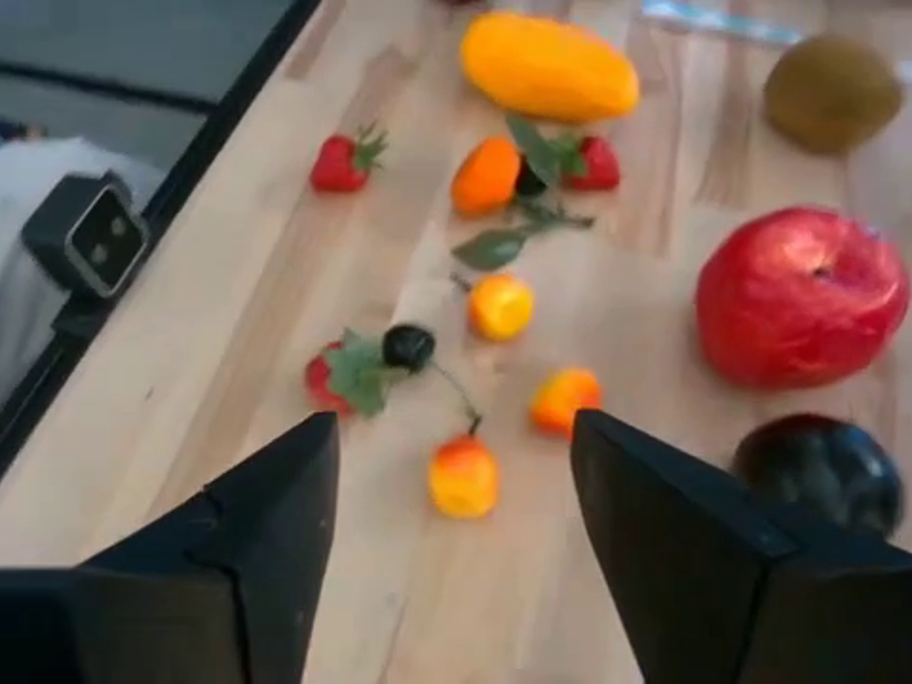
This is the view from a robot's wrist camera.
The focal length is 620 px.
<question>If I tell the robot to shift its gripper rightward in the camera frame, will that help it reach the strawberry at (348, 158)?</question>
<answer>No</answer>
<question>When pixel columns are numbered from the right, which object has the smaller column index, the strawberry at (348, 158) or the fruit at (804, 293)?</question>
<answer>The fruit</answer>
